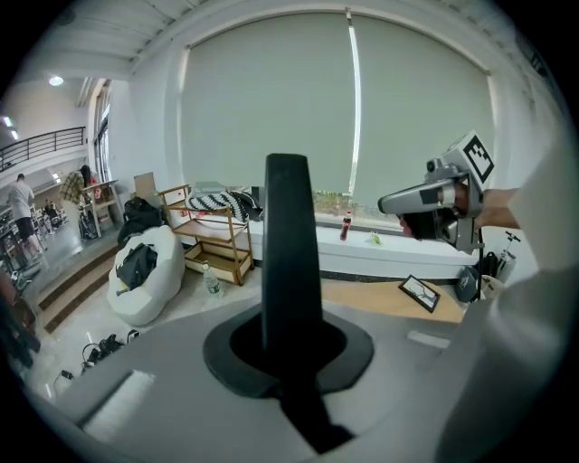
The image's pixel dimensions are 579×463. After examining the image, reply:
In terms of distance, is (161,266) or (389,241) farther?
(389,241)

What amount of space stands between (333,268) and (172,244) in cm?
135.7

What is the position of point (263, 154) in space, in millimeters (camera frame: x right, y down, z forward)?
(-197, -643, 1069)

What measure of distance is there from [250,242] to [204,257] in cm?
61.9

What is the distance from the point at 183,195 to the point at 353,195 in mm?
1689

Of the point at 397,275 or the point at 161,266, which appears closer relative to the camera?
the point at 161,266

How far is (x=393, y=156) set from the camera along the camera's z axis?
83.8 centimetres

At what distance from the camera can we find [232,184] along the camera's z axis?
125.1 cm

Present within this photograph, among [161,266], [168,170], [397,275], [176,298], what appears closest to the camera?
[161,266]

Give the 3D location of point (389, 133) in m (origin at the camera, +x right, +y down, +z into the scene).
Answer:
(0.790, -0.742, 0.773)

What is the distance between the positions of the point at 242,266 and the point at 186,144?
1461 mm

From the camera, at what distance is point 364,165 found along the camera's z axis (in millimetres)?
933

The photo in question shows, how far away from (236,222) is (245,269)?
16.96 inches

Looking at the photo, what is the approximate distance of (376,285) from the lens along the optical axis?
0.552 m

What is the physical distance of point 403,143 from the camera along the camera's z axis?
0.771m

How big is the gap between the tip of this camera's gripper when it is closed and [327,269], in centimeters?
115.6

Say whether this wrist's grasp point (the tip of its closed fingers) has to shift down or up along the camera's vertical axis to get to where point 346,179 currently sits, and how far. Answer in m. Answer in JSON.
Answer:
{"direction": "up", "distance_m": 0.456}

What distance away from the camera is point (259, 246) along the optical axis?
122.5 centimetres

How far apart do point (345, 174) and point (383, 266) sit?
847 mm

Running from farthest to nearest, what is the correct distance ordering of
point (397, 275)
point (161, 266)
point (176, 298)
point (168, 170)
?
point (168, 170), point (397, 275), point (176, 298), point (161, 266)

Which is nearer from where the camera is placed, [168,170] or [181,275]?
[181,275]

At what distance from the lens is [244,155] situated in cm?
110.5

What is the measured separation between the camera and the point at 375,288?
540 millimetres

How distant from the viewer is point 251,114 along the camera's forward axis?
94.0 cm

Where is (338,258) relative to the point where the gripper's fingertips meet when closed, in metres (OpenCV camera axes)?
(0.425, 0.188, 0.975)

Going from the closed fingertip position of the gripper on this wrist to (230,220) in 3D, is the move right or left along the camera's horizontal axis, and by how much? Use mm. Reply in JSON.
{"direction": "left", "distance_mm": 374}

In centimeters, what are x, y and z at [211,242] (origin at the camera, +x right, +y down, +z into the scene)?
(-81.9, 14.6, 136.5)
